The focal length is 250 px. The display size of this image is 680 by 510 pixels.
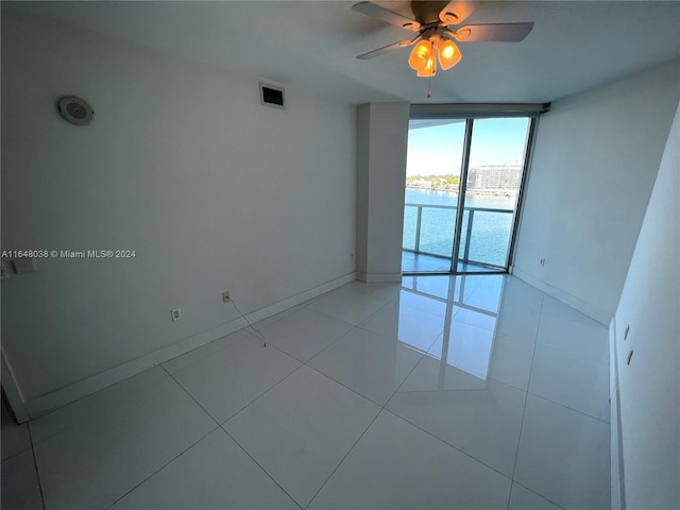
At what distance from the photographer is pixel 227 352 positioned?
2.22m

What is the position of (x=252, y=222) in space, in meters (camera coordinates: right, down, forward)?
(-0.88, -0.32, 2.51)

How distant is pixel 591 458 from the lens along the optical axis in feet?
4.35

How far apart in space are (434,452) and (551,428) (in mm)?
756

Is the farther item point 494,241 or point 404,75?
point 494,241

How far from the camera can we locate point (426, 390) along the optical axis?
1779 mm

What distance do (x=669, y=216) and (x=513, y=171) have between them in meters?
2.39

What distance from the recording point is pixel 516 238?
12.4 ft

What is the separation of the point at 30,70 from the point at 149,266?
126cm

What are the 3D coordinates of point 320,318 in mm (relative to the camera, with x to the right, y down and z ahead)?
(-218, 702, 2787)

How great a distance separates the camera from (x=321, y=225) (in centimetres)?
319

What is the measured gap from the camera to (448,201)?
4.04 meters

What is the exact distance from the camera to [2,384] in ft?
4.83

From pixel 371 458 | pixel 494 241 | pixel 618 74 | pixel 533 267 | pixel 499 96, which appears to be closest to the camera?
pixel 371 458

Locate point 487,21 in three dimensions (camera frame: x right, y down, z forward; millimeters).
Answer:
(916, -1451, 1561)

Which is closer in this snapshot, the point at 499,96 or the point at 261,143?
the point at 261,143

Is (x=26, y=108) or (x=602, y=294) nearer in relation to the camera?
(x=26, y=108)

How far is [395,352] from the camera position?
2.20 metres

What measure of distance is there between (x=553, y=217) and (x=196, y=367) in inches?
166

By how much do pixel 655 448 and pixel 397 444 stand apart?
103cm

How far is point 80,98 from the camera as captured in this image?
1.54m

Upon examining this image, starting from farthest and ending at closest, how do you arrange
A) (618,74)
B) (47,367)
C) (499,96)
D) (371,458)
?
(499,96)
(618,74)
(47,367)
(371,458)

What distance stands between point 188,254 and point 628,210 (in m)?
4.03
